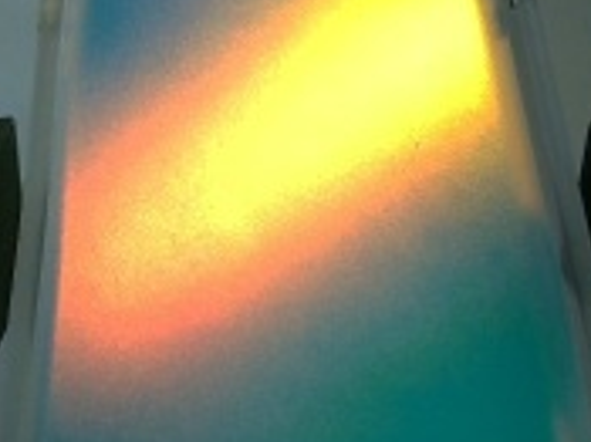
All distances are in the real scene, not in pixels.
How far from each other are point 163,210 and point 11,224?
0.019 m

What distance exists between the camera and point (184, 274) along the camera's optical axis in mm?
84

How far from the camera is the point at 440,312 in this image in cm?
8.5

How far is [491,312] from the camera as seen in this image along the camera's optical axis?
0.085 meters

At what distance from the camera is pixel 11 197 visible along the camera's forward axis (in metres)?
0.087

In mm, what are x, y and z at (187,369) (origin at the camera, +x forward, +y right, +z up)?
(80, -12, -16)

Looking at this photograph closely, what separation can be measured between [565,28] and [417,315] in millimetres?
224

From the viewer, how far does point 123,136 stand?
8.9 cm

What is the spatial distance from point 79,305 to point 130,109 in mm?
25

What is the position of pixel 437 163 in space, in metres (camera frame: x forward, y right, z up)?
(0.090, 0.017, 0.007)

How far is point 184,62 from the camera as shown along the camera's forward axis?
93 millimetres

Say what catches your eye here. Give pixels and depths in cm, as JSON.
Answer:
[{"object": "case", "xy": [302, 194], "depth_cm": 8.8}]

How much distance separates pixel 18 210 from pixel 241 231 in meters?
0.029

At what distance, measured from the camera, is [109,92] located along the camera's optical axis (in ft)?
0.296

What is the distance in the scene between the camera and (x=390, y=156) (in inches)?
3.54
